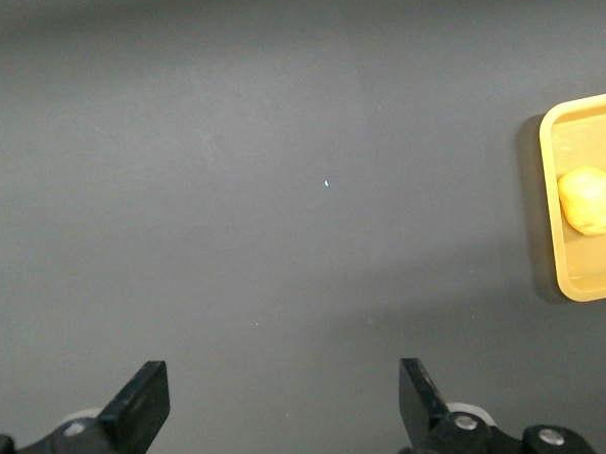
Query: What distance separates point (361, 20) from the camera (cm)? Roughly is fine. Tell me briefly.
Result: Point (361, 20) lies at roughly 51 cm from the camera.
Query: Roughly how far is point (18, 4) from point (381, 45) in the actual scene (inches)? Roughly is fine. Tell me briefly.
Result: The Euclidean distance from point (18, 4) to point (381, 45) measures 18 in.
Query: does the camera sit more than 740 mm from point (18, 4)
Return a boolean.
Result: false
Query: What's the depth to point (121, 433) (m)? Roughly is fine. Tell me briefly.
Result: The estimated depth of point (121, 433) from the camera is 0.11 m.
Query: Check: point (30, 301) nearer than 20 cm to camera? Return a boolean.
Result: false
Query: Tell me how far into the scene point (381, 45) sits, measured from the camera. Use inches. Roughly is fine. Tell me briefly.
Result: The distance from the camera to point (381, 45) is 20 in.
